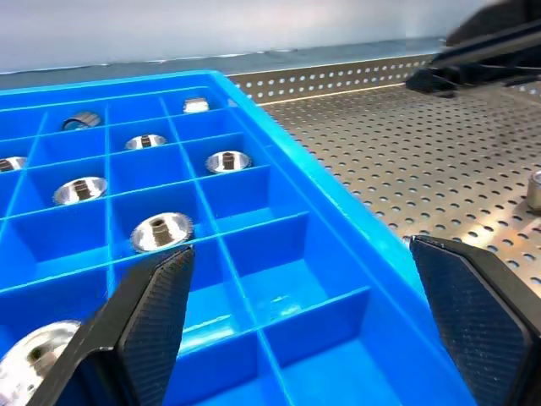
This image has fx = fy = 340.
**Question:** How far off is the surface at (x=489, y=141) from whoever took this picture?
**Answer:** 39.0 centimetres.

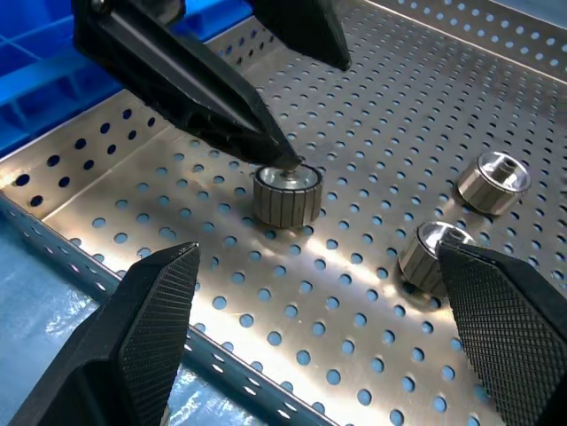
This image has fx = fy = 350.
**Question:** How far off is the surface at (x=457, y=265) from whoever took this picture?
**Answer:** 9.2 centimetres.

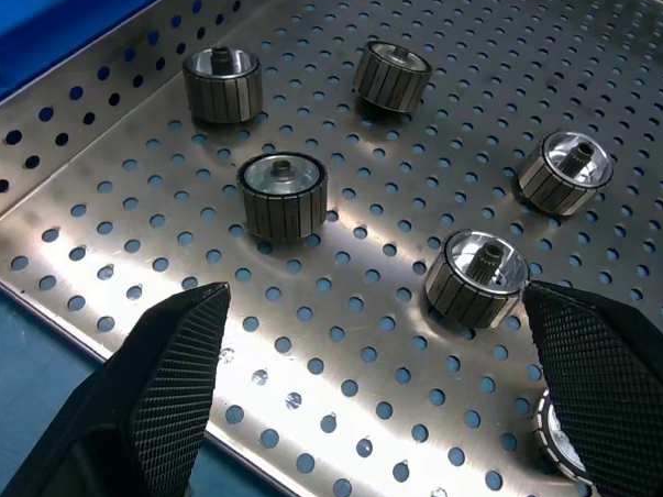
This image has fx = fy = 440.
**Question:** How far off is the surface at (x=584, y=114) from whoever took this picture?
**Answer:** 27.9 centimetres.

